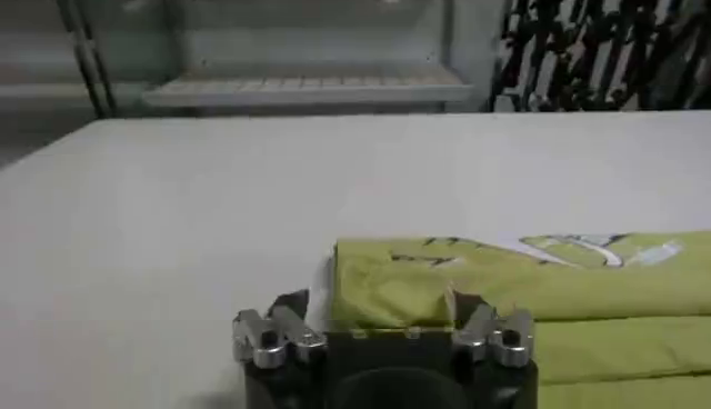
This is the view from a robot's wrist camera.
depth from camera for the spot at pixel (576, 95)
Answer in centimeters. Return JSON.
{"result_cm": 113.1}

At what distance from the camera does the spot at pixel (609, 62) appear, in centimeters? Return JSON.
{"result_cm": 114.7}

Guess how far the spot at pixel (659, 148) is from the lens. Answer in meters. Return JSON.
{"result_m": 0.468}

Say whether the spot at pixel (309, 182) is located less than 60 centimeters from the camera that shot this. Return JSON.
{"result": true}

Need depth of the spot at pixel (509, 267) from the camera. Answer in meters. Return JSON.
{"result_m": 0.237}

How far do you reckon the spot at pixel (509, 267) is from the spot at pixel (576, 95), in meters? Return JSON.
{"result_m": 1.137}

